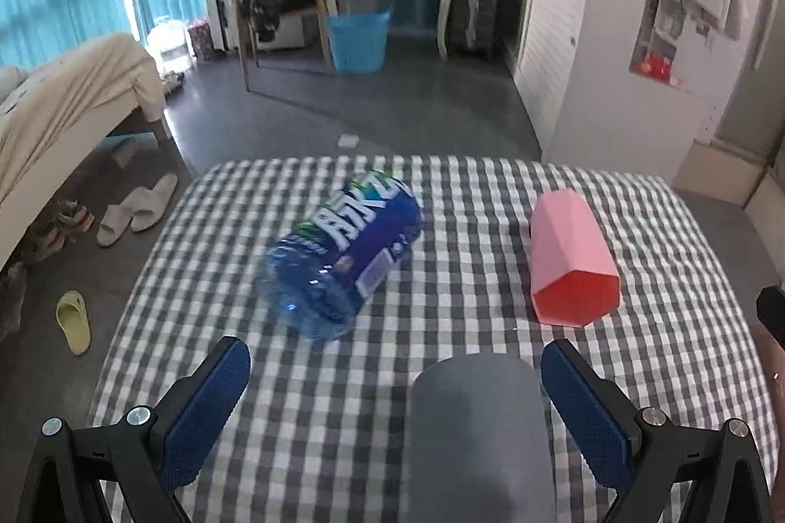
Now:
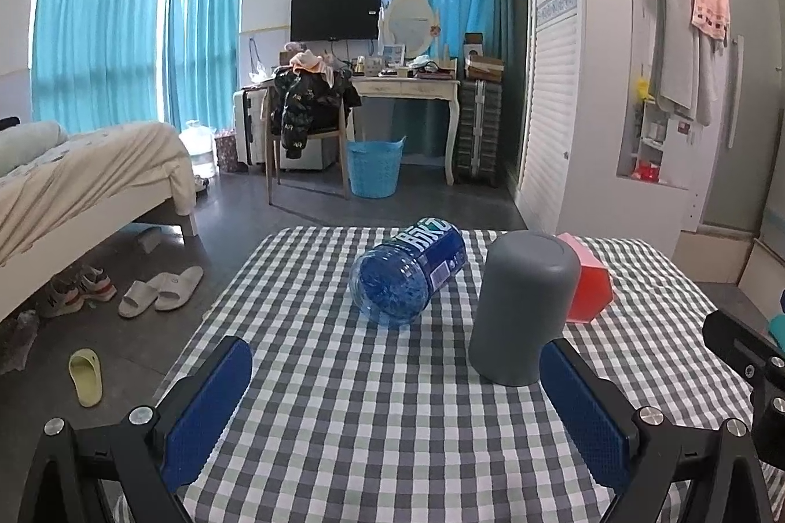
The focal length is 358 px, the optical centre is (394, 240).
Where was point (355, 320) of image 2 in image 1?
[273, 323]
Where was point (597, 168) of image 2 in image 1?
[607, 61]
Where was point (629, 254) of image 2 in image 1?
[644, 204]
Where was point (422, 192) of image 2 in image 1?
[412, 66]
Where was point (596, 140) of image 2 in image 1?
[608, 31]
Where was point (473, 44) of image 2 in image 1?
out of view
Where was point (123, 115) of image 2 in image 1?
[90, 28]
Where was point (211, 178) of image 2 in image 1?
[187, 71]
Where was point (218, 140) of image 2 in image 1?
[192, 31]
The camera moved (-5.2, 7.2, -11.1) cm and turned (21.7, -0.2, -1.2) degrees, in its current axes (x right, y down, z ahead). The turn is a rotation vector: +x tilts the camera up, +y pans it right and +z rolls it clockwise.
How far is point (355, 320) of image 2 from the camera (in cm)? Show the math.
In image 1: (273, 323)
Lens distortion: small
With the camera's turn undone = (273, 323) rotated by (-21.7, 0.2, 1.2) degrees = (249, 485)
Shift in y = 485 − 320 = 165 px
Pixels from centre = 485 − 240 = 245 px
Depth = (focal length × move down − pixels from centre × move ahead) / shift = (358 × 7.2 − 245 × (-11.1)) / 165 = (2577.6 − (-2719.5)) / 165 = 5297.1 / 165 = 32.1 cm
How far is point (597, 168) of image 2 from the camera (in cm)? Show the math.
In image 1: (607, 61)
Lens distortion: too large to triangulate
Estimated depth ≈ 112.7 cm
